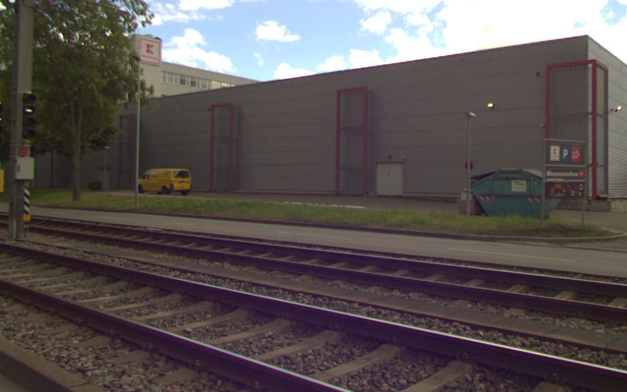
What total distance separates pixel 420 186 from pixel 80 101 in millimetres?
23059

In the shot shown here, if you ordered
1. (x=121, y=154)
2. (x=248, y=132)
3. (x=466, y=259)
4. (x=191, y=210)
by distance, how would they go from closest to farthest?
(x=466, y=259)
(x=191, y=210)
(x=248, y=132)
(x=121, y=154)

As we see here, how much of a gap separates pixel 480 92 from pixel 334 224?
1838cm

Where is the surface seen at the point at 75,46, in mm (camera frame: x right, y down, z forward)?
(-14884, -9128, 36095)

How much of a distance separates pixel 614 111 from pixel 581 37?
641 cm

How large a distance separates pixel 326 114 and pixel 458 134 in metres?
11.2

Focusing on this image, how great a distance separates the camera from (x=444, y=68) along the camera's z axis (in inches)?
1425

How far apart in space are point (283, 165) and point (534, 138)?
2039cm

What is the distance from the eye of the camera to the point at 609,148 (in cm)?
3165

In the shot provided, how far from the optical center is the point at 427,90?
37.0 m

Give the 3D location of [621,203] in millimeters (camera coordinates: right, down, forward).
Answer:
(17207, 430, 30917)

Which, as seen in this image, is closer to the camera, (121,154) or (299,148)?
(299,148)

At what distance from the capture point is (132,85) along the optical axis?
39.0 m

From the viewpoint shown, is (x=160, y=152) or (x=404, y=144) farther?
(x=160, y=152)

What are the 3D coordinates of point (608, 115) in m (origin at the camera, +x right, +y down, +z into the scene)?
(16.97, -4.48, 31.57)

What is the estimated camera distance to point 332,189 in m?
42.5

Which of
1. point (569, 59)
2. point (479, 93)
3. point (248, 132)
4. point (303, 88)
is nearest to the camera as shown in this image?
point (569, 59)

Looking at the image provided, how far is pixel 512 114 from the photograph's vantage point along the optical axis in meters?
33.3

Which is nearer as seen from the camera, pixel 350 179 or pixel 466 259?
pixel 466 259

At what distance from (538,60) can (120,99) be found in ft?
88.0

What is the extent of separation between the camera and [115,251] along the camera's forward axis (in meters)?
11.4

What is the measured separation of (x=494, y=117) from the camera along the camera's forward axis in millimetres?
33977

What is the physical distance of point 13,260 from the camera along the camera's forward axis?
1062 cm
